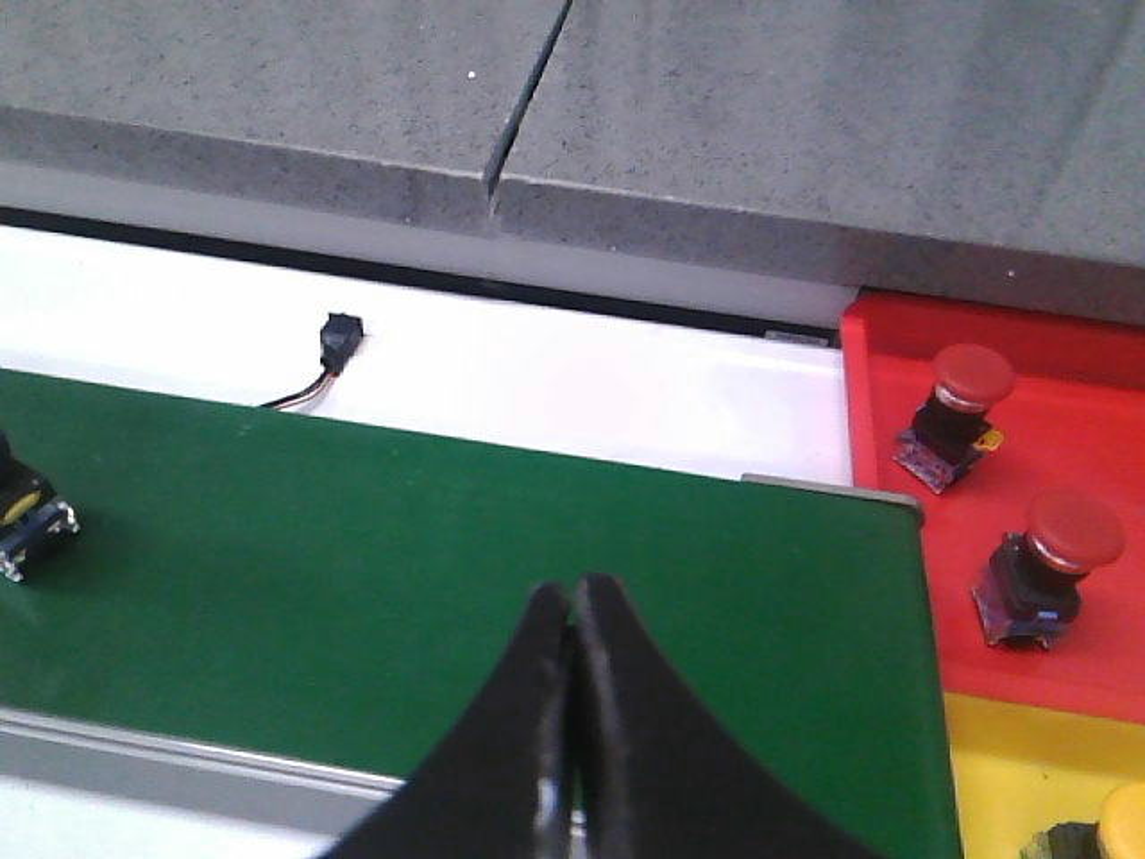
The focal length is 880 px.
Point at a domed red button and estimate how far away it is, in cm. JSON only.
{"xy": [1076, 532], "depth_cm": 36.5}
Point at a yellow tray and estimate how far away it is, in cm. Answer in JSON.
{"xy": [1034, 768], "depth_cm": 37.4}
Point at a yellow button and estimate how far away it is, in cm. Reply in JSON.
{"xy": [1122, 809], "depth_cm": 29.0}
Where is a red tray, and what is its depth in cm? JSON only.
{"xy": [1070, 419], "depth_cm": 51.4}
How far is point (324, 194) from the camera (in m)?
0.523
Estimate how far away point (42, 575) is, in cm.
34.0
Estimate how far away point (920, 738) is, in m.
0.314
